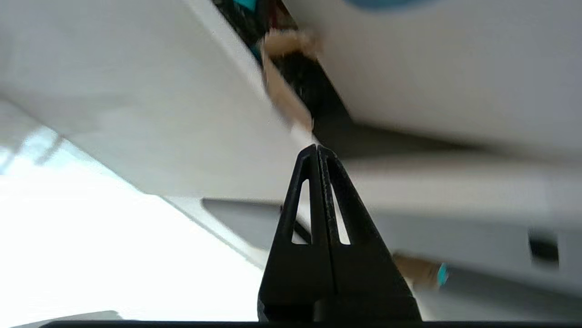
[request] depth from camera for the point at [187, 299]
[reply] 75.7 centimetres
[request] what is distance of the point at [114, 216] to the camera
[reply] 65.1 centimetres
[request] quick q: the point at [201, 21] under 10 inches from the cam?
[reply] yes
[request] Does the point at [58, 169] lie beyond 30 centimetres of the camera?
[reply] yes
